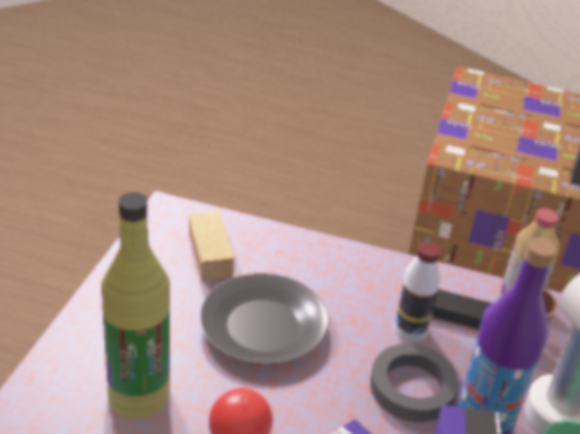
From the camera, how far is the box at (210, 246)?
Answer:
~4.1 ft
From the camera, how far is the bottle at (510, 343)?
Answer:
~3.0 ft
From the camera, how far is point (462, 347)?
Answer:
~3.9 ft
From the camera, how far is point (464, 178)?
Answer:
~7.0 ft
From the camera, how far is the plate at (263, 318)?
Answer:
~3.9 ft
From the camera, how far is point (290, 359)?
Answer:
~3.6 ft
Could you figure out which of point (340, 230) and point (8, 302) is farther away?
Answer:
point (340, 230)
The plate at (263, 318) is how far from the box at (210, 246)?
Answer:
~0.5 ft
